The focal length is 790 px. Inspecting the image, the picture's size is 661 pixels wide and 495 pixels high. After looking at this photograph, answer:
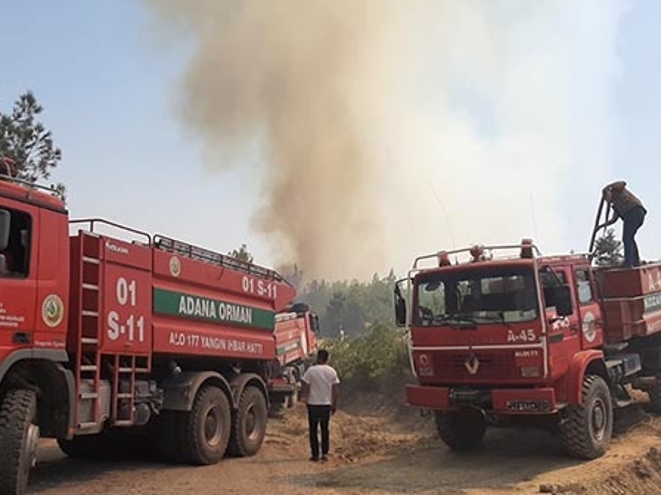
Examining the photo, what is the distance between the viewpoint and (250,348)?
1143 centimetres

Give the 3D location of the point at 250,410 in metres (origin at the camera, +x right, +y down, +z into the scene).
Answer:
(-1.16, 2.35, 11.38)

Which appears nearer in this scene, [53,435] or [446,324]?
[53,435]

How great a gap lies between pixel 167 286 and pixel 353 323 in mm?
59417

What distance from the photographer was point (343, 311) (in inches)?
2770

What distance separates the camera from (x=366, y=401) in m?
16.7

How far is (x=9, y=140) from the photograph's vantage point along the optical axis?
49.9ft

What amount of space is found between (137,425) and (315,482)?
7.01ft

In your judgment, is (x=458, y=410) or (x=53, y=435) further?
(x=458, y=410)

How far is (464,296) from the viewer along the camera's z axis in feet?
34.0

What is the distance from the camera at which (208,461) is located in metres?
10.1

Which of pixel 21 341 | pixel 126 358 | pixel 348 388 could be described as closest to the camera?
pixel 21 341

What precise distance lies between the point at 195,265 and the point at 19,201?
313 centimetres

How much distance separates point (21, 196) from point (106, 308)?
5.16 feet

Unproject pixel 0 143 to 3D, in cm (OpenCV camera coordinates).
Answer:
(-633, -200, 1507)

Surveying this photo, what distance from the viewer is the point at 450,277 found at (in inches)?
415

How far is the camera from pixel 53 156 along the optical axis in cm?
1575

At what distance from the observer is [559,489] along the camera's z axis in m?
8.31

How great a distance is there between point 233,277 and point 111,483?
3416 mm

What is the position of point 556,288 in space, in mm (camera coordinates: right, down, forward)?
(2825, 507, 9949)

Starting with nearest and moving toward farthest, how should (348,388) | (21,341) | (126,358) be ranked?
(21,341) < (126,358) < (348,388)

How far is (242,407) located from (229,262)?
2036 mm

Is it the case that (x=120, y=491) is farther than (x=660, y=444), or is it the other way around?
(x=660, y=444)
